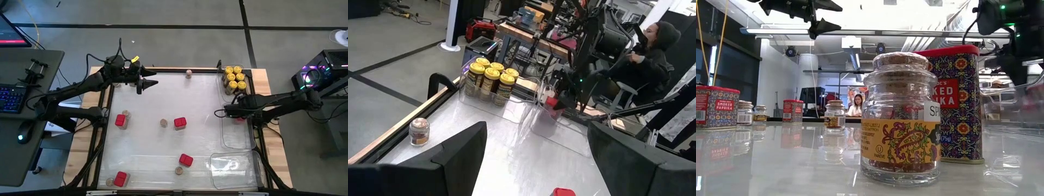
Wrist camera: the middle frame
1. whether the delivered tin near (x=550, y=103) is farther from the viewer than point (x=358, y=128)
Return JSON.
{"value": false}
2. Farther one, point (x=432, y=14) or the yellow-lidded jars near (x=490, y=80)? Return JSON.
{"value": "point (x=432, y=14)"}
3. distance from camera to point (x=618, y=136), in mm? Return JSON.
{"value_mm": 82}
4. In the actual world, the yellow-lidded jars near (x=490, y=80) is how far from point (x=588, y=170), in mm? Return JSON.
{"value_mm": 407}
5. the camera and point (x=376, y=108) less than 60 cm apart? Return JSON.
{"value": false}
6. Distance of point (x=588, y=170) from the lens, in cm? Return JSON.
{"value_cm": 52.6}
